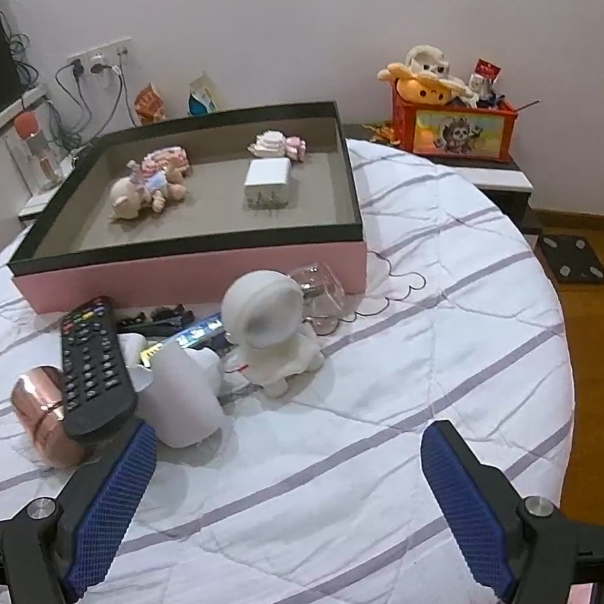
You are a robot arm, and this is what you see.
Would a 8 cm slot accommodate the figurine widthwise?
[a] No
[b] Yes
[b]
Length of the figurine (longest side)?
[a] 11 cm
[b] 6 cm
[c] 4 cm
[b]
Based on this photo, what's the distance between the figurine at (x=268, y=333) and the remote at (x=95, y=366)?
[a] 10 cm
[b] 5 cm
[a]
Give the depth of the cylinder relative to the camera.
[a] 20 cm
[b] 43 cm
[a]
